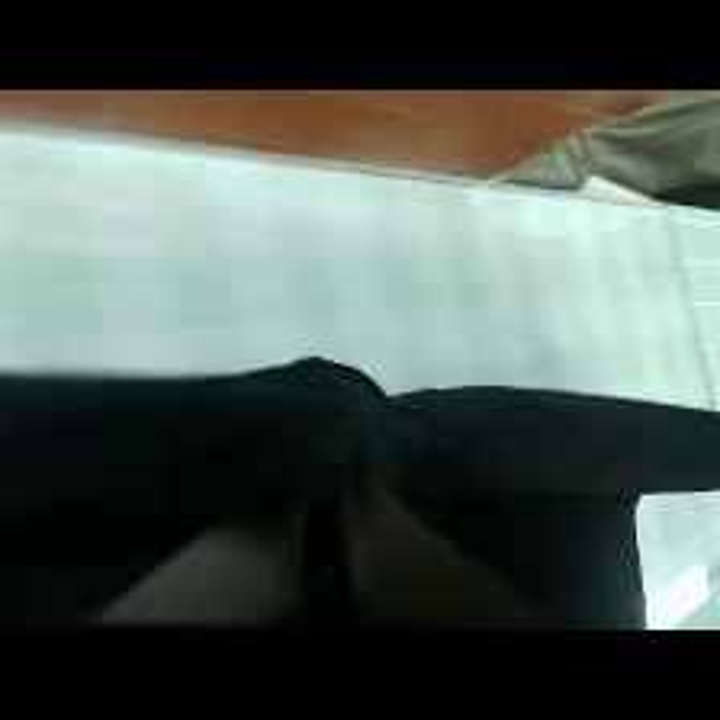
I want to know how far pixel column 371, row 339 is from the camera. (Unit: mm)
It's roughly 460 mm from the lens.
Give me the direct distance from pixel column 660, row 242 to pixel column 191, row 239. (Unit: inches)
approx 21.1 in
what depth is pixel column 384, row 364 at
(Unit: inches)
Depth: 18.3 in.
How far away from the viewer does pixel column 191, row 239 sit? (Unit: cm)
Looks like 39.2 cm.
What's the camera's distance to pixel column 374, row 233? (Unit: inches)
18.9 in or so.
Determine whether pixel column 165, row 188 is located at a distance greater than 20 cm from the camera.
Yes
